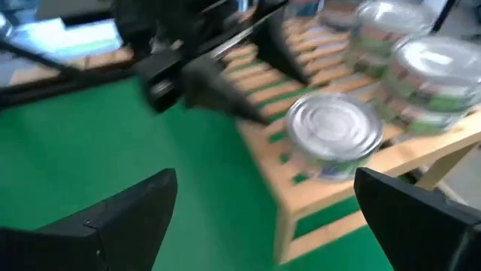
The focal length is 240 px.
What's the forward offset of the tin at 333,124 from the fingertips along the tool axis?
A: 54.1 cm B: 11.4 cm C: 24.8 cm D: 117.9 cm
B
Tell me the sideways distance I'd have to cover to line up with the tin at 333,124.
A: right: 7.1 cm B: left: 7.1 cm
A
